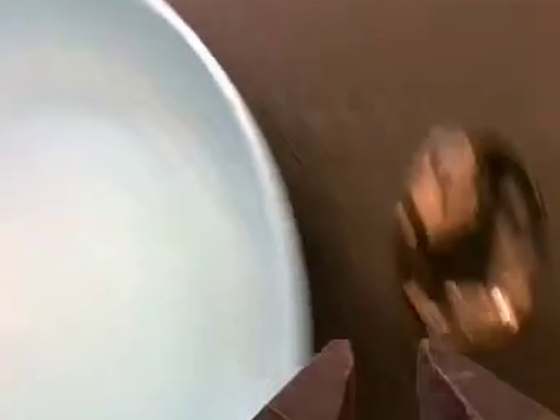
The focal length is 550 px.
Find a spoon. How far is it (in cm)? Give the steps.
Location: (471, 231)
Edges: (470, 131), (470, 346)
Size in pixels = 346 - 131 = 215 px
Real size: about 6.5 cm
Depth = focal length * real size / size in pixels = 550 * 6.5 / 215 = 16.6 cm
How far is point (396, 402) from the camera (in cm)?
17.3
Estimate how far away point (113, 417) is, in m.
0.194
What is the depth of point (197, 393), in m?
0.182
